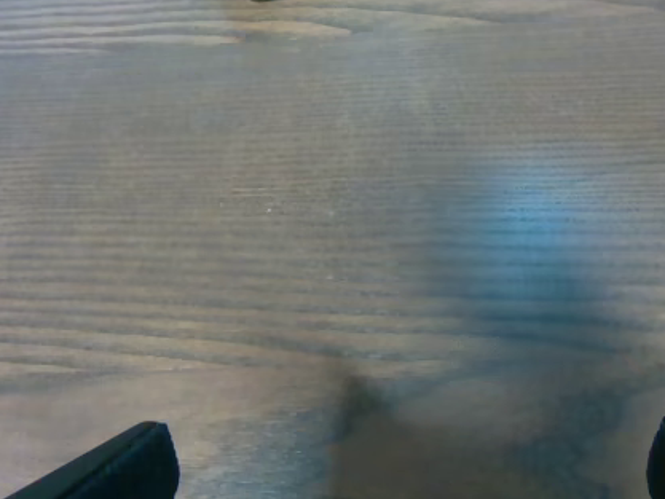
From this vantage point, how far off is point column 654, row 289 (millimetres)? Answer: 177
Compare the depth of point column 56, row 26 and point column 603, row 37; which is closer to the camera? Answer: point column 603, row 37
Okay, point column 413, row 134 versus point column 216, row 58: which one's closer to the camera? Answer: point column 413, row 134
Is point column 322, row 247 nearer than 130 millimeters to the camera or not? Answer: no
Calculate the distance from point column 56, row 26 to point column 322, row 247. (in millimetres) Answer: 232
